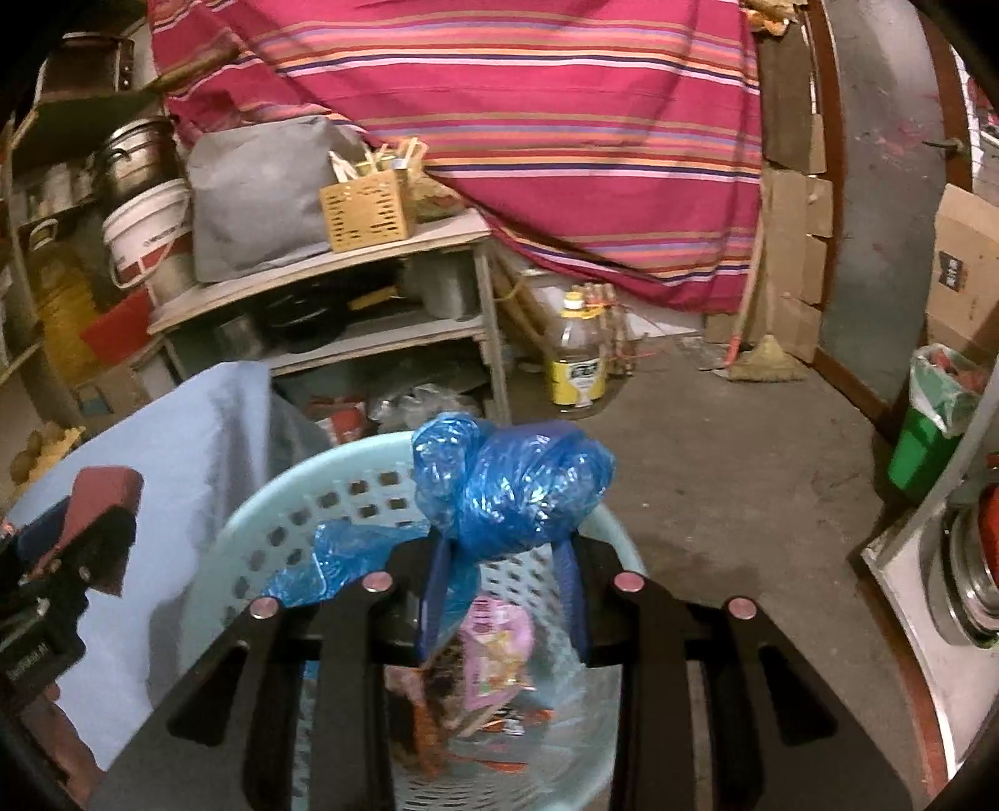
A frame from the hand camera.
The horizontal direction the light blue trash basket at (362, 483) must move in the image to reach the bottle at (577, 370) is right.
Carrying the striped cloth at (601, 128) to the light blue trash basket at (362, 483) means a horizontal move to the left in the frame.
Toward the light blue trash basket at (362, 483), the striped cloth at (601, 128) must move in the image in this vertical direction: down.
